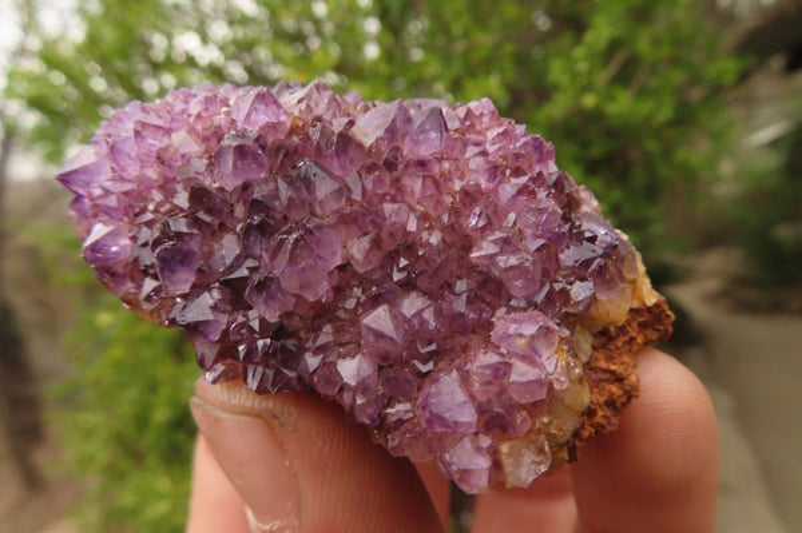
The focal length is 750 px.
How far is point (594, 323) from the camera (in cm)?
8.3
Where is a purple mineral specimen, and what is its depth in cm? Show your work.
Position in the image: (364, 262)
Opposite edges: (75, 158), (588, 346)
Size in the image = √((588 − 75)² + (346 − 158)²) = 546 px
Actual size ≈ 5.9 cm
Distance from the camera = focal length × actual size / size in the image = 750 × 5.9 / 546 = 8.1 cm
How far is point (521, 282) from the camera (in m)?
0.08
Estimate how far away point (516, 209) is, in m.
0.08
